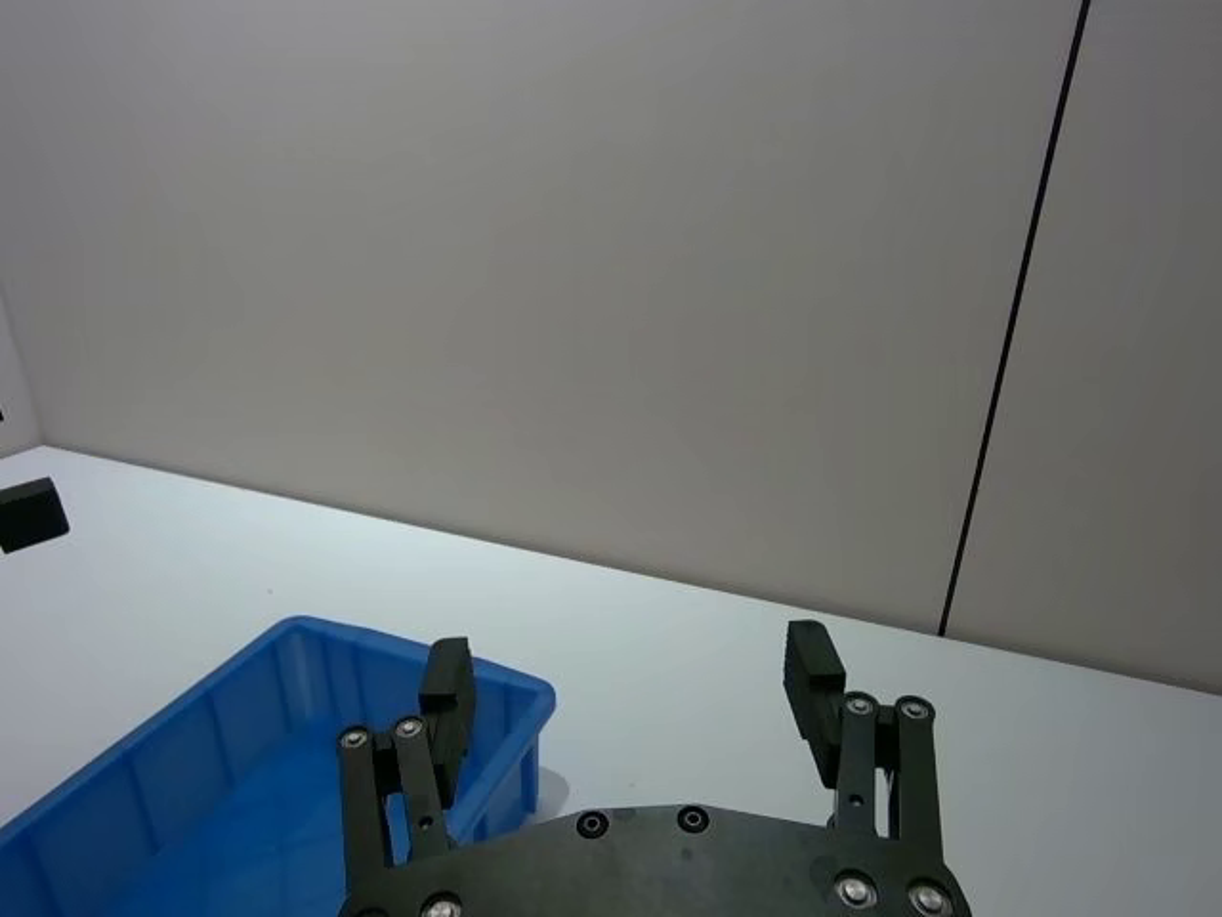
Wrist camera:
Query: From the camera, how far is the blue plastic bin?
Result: About 15.8 in from the camera.
